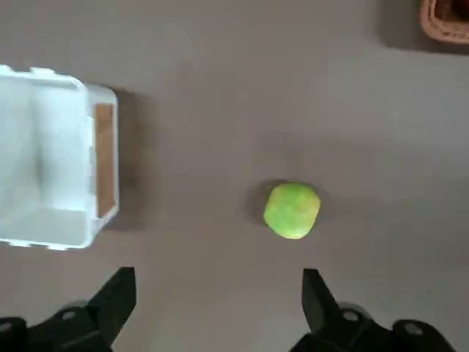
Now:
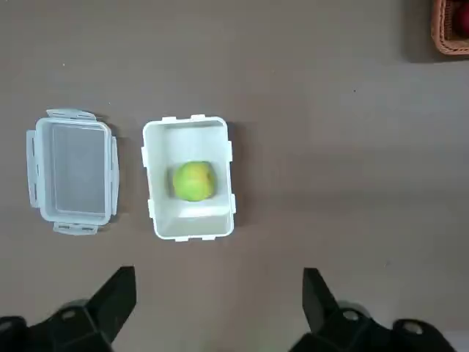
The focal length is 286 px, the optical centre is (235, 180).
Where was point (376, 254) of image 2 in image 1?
[299, 291]
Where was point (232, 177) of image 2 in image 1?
[122, 166]
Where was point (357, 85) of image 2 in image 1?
[305, 66]
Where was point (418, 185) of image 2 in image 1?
[367, 215]
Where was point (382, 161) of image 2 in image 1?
[324, 177]
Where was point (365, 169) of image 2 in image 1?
[300, 184]
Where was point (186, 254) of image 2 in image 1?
[57, 255]
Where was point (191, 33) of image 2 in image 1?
out of view
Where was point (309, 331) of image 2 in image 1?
on the gripper
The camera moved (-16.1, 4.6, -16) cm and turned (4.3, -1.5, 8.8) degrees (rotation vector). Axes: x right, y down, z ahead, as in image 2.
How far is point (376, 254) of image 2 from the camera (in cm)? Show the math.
In image 1: (299, 291)
Lens distortion: small
Without the rotation = (299, 291) rotated by (-4.3, 1.5, -8.8) degrees = (328, 305)
Shift in y = 305 − 254 = 51 px
Pixels from centre = 305 − 180 = 125 px
Depth = (focal length × move down − pixels from centre × move ahead) ÷ shift = (286 × 4.6 − 125 × (-16)) ÷ 51 = (1315.6 − (-2000)) ÷ 51 = 3315.6 ÷ 51 = 65.0 cm
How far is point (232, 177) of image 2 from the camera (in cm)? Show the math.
In image 1: (122, 166)
Lens distortion: small
Without the rotation = (122, 166) rotated by (-4.3, 1.5, -8.8) degrees = (131, 204)
Shift in x = 131 − 232 = -101 px
Pixels from centre = 131 − 235 = -104 px
Depth = (focal length × move right − pixels from centre × move ahead) ÷ shift = (286 × (-16.1) − (-104) × (-16)) ÷ (-101) = (-4604.6 − 1664) ÷ (-101) = -6268.6 ÷ (-101) = 62.1 cm
